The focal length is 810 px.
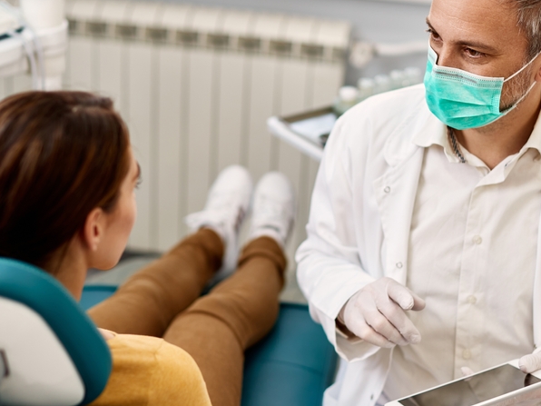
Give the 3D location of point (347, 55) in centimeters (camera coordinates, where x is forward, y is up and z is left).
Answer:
(243, 44, -23)

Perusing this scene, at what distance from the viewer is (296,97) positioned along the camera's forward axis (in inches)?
93.0

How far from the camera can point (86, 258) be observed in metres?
0.96

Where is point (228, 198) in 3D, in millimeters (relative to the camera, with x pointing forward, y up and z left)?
(2231, 13, 116)

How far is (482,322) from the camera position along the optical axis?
132 cm

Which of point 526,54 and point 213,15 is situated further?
point 213,15

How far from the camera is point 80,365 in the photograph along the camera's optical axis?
2.42 feet

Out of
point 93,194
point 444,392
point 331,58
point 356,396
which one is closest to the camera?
point 93,194

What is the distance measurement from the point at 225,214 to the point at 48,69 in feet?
1.99

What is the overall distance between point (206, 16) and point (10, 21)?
0.76 m

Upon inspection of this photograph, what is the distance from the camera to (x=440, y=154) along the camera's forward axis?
4.37ft

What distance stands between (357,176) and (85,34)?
1.28 meters

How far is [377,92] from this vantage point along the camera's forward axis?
1.97 meters

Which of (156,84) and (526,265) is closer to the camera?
(526,265)

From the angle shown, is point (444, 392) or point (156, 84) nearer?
point (444, 392)

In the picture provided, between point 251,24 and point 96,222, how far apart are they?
4.94ft

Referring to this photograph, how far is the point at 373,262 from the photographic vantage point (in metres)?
1.40

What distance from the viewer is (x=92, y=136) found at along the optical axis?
0.87 meters

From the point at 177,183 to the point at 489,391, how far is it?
157 cm

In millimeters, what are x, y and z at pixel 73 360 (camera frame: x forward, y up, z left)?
(731, -141, 177)

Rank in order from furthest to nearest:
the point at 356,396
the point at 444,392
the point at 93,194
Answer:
1. the point at 356,396
2. the point at 444,392
3. the point at 93,194

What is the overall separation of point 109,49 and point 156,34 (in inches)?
5.8

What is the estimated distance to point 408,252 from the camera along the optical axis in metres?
1.34
